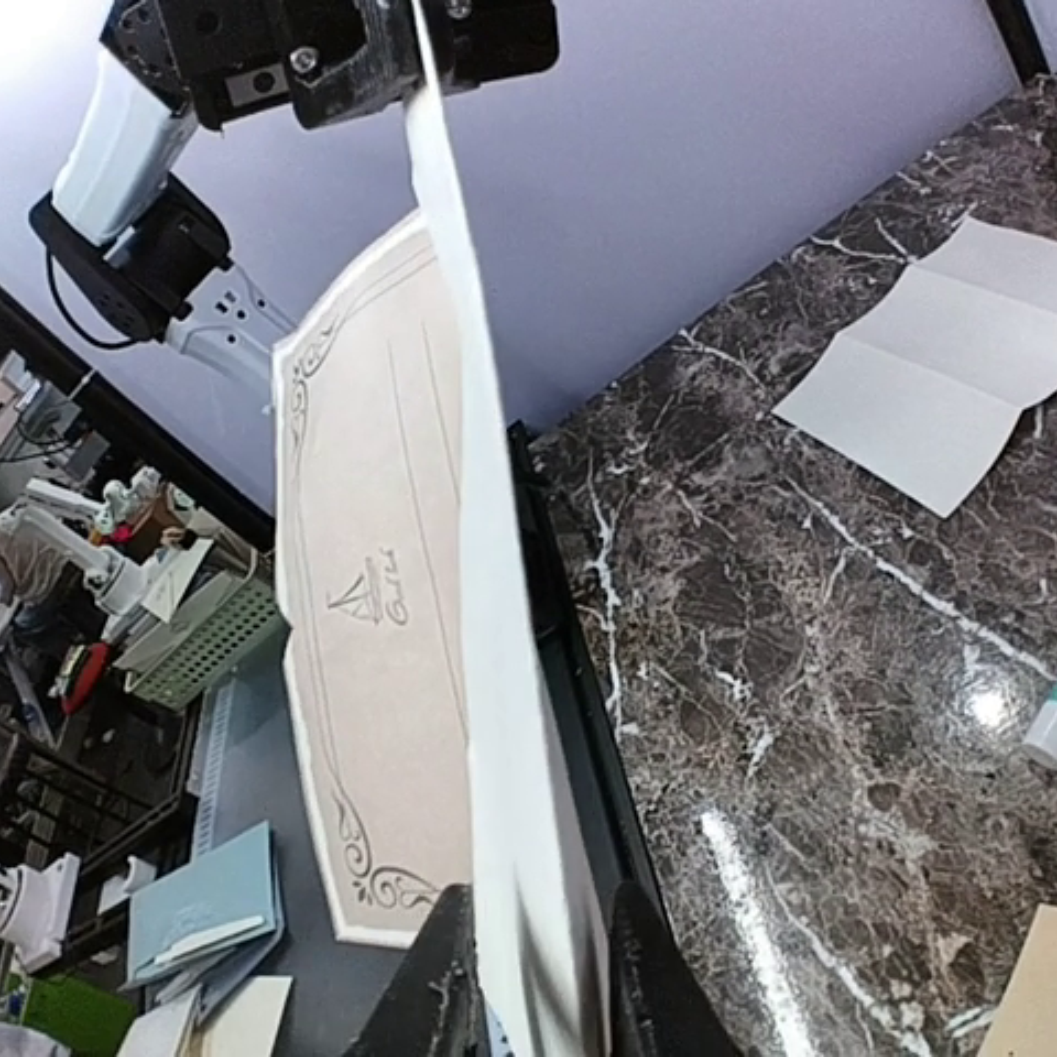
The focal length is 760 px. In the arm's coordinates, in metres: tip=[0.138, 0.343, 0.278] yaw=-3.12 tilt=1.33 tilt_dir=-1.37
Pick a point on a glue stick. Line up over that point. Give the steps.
Glue stick: pixel (1055, 732)
Spot straight below the gripper: (916, 1034)
Gap right in the image ~ 0.096 m
Gap up in the image ~ 0.103 m
Image right, in the arm's axes = (cos(yaw), sin(yaw)) = (cos(-3.12), sin(-3.12)) = (-1.000, -0.022)
Image up, in the arm's axes = (-sin(yaw), cos(yaw)) = (0.022, -1.000)
Move = gap right * image right + gap up * image up = 0.096 * (-1.000, -0.022) + 0.103 * (0.022, -1.000) = (-0.094, -0.105) m
New position = tip + move = (0.138, 0.343) + (-0.094, -0.105) = (0.044, 0.238) m
Distance to move = sqrt((-0.094)**2 + (-0.105)**2) = 0.141 m
Lined up already (within 0.02 m)? 0.141 >= 0.02, so no
